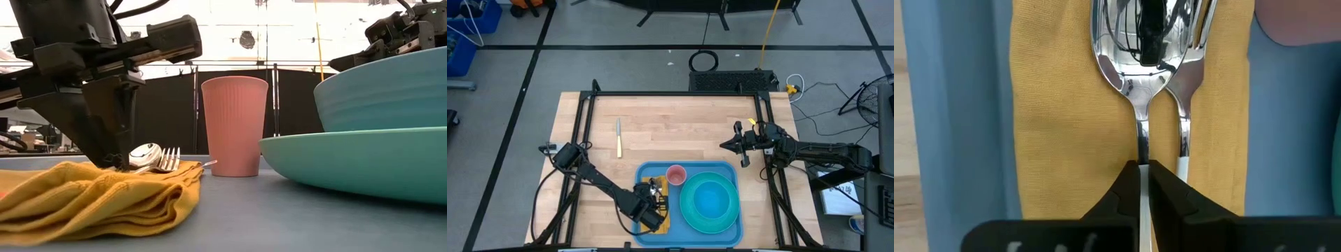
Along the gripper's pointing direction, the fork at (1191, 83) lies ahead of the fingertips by 1.1 cm.
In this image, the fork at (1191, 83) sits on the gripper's right.
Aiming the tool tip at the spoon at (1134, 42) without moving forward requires 0.4 cm left and 5.7 cm up.
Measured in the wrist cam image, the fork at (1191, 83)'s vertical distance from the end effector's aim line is 3.9 cm up.
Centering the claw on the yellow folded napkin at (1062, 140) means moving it 3.5 cm left and 1.6 cm up.
